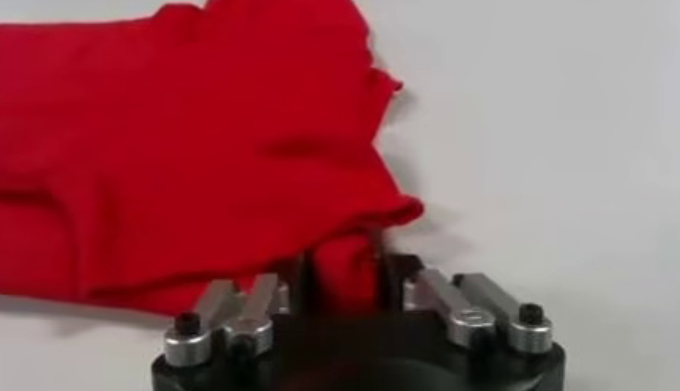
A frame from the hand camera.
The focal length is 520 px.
[request] Assess if the spot at pixel (103, 278) is at a larger distance from the camera than the spot at pixel (308, 48). Write 1 for yes and 0 for no.
[reply] 0
[request] Assess if the spot at pixel (679, 323) is at a larger distance from the camera than the spot at pixel (475, 106). Write 1 for yes and 0 for no.
[reply] 0
[request] Assess if the spot at pixel (410, 145) is at a larger distance from the camera than the spot at pixel (166, 230). Write 1 for yes and 0 for no.
[reply] 1
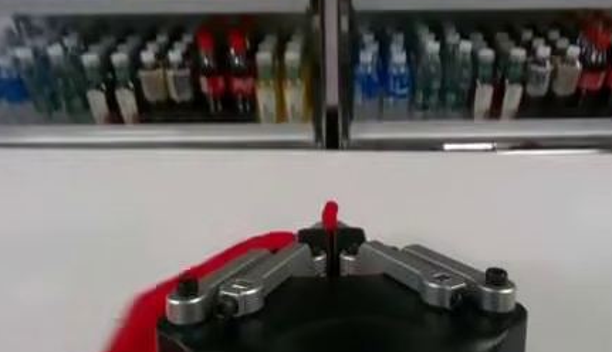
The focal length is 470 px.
[request] Assess if the spot at pixel (73, 39) is at a larger distance from the camera than the spot at pixel (506, 168). Write 1 for yes and 0 for no.
[reply] 1
[request] Assess if the spot at pixel (449, 105) is at a larger distance from the camera than the spot at pixel (483, 188). Write 1 for yes and 0 for no.
[reply] 1
[request] Assess if the spot at pixel (384, 29) is at a larger distance from the camera than the spot at pixel (159, 6). Write 1 for yes and 0 for no.
[reply] 1
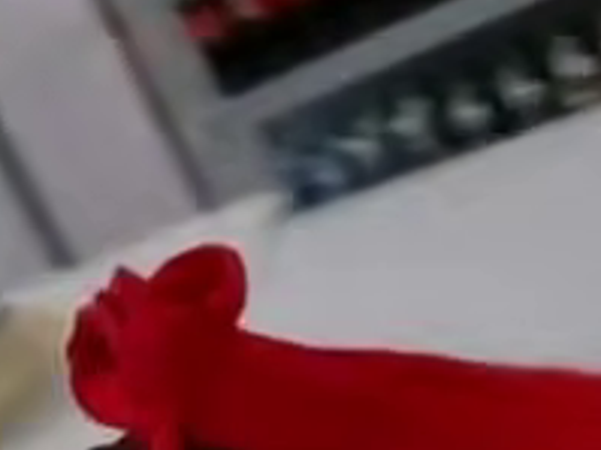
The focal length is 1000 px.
[request] Assess if the spot at pixel (557, 285) is at a larger distance from the camera than the spot at pixel (31, 182). Write 1 for yes and 0 for no.
[reply] 0
[request] Assess if the spot at pixel (590, 194) is at a larger distance from the camera than the spot at pixel (37, 221). Write 1 for yes and 0 for no.
[reply] 0
[request] Assess if the spot at pixel (131, 194) is at a larger distance from the camera than the spot at pixel (267, 28). Write 1 for yes and 0 for no.
[reply] 1
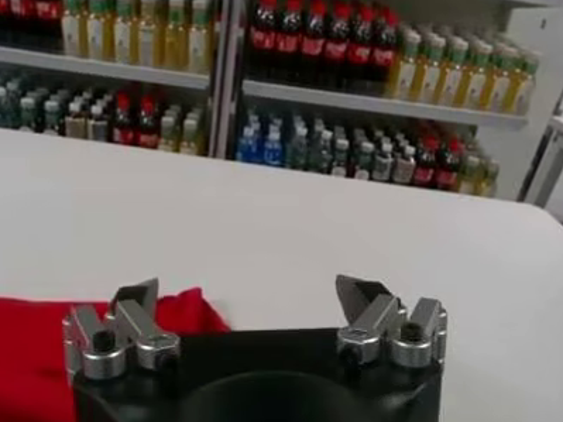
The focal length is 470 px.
[request] Assess if the spot at pixel (336, 59) is at a larger distance from the camera than the spot at pixel (284, 312). Write 1 for yes and 0 for no.
[reply] 1
[request] Assess if the spot at pixel (494, 61) is at a larger distance from the camera than the spot at pixel (113, 165). Write 1 for yes and 0 for no.
[reply] 1
